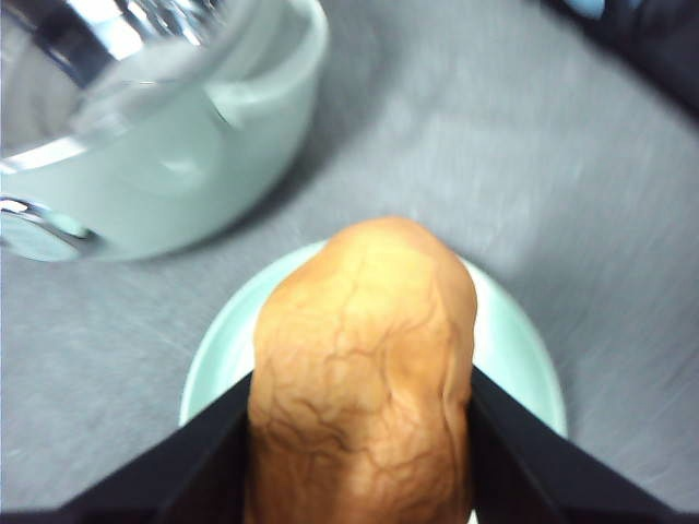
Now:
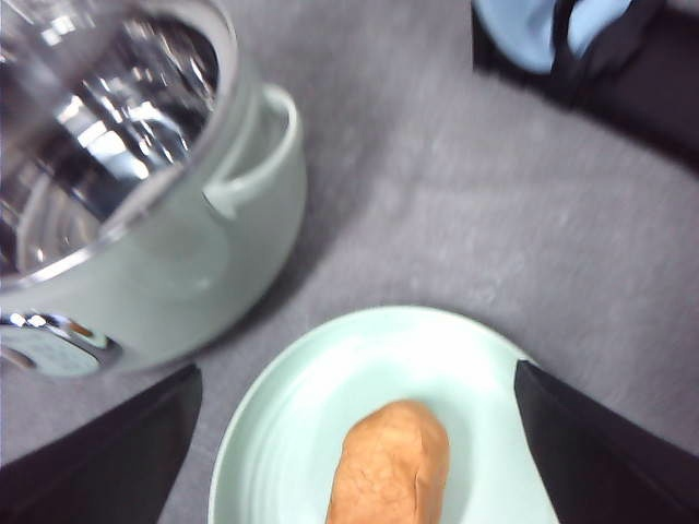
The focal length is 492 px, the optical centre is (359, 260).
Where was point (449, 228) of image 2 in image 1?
[458, 162]
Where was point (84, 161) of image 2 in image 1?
[67, 19]
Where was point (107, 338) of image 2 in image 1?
[87, 229]
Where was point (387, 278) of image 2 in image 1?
[386, 205]
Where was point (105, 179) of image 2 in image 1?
[91, 44]
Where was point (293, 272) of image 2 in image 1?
[288, 182]
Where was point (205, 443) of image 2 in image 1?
[182, 340]
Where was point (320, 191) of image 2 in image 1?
[328, 98]
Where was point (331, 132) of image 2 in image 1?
[348, 32]
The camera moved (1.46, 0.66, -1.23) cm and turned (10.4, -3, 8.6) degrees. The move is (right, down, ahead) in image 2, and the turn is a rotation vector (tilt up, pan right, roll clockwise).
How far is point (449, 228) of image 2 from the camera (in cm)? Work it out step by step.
Same point in image 1: (458, 162)
Lens distortion: small
Without the rotation = (458, 162) rotated by (-10.4, 3, -8.6) degrees = (474, 236)
Shift in x = 474 - 449 = 25 px
Pixels from centre = 474 - 359 = 115 px
Depth = (focal length * move right - pixels from centre * move ahead) / shift = (492 * 1.46 - 115 * (-1.23)) / 25 = (718.32 - (-141.45)) / 25 = 859.77 / 25 = 34.4 cm
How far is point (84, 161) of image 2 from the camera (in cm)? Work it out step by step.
Same point in image 1: (67, 19)
Lens distortion: small
Without the rotation = (67, 19) rotated by (-10.4, 3, -8.6) degrees = (93, 166)
Shift in x = 93 - 84 = 9 px, too small to triangulate
Depth: about 39.8 cm
